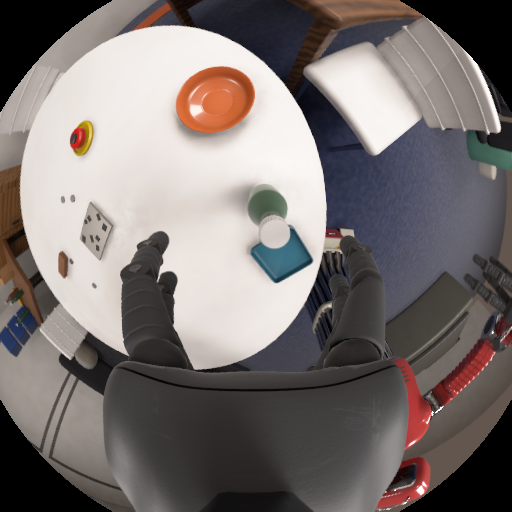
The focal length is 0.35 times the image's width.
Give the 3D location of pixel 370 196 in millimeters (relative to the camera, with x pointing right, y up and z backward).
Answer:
(806, 419, -1015)

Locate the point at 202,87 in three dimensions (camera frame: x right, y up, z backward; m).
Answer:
(-0.092, 0.290, -0.195)

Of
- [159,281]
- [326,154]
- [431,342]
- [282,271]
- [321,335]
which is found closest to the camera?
[159,281]

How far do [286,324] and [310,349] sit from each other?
176.9cm

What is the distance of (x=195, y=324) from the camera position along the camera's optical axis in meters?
0.48

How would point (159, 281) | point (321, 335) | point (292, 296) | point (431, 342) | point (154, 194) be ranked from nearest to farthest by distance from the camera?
1. point (159, 281)
2. point (154, 194)
3. point (292, 296)
4. point (321, 335)
5. point (431, 342)

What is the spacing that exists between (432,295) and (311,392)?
2585 mm

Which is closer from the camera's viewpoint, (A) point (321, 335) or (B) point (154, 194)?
(B) point (154, 194)

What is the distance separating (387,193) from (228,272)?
1.29 m

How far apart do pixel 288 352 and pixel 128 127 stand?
2.28m

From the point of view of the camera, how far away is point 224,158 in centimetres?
27.5

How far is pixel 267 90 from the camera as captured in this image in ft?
0.69

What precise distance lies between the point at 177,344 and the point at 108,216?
441mm

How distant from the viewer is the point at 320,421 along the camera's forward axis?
0.064ft

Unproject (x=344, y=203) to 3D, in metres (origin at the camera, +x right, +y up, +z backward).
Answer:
(0.594, 0.353, -1.050)

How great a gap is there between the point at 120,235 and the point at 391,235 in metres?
1.67

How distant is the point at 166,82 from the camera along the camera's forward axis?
7.35 inches

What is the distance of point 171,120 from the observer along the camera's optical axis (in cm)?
23.1

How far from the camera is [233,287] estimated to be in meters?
0.41

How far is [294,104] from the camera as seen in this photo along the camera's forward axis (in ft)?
0.75

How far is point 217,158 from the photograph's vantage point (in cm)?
27.4

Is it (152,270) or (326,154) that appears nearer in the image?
(152,270)

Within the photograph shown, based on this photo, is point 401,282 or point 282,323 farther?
point 401,282
